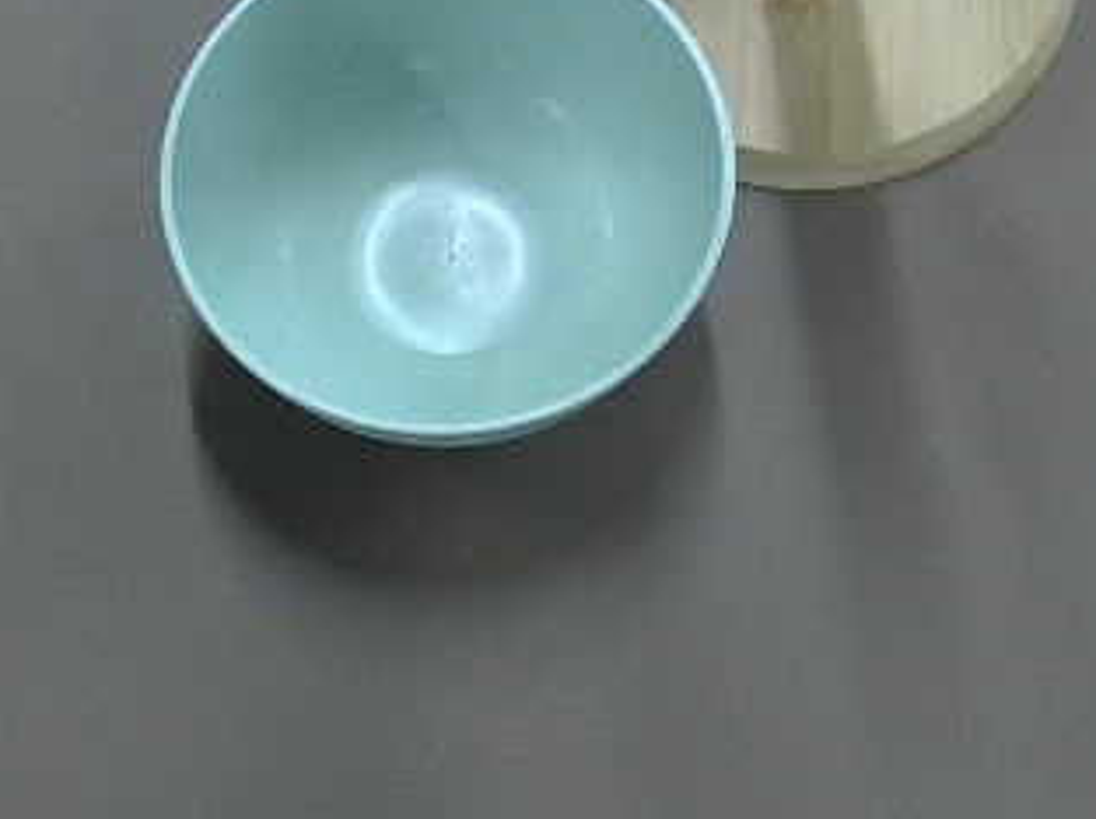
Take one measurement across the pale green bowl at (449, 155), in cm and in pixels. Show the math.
True span ≈ 13.3 cm
Edge pixels: (162, 182), (733, 182)
Span in the image = 733 - 162 = 571 px
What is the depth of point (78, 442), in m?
0.424
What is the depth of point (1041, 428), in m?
0.406
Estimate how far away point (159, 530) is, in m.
0.416
